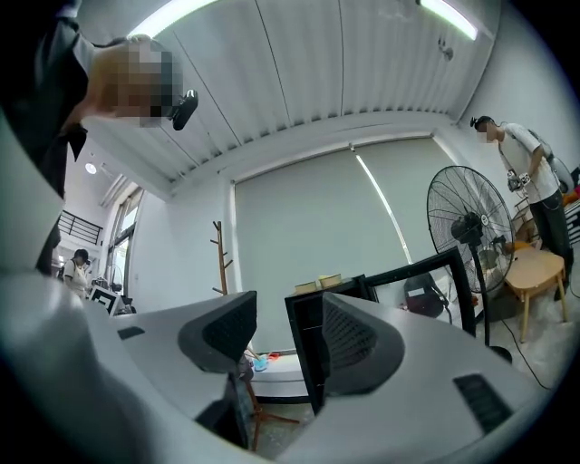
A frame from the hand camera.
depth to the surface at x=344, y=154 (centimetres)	158
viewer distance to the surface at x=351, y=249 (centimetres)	124
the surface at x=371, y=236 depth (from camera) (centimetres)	124
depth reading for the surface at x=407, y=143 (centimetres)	145
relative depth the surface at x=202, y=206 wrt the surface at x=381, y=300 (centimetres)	112
